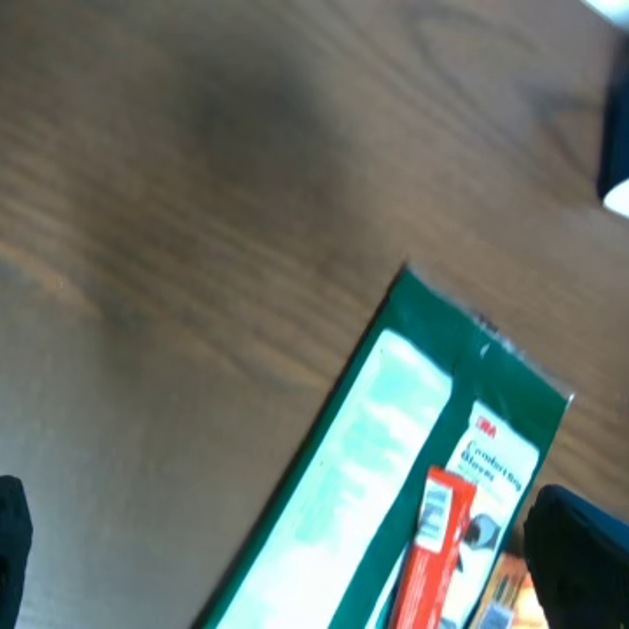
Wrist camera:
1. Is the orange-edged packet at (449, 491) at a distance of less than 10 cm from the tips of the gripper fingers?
Nope
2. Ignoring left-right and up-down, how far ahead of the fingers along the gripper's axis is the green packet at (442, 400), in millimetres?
193 mm
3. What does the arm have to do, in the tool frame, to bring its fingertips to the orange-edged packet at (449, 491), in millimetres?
91 mm to the right, 148 mm down, 162 mm forward
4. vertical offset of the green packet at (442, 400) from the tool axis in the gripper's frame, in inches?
4.3 in down
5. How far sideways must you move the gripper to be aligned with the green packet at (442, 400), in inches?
3.6 in to the right
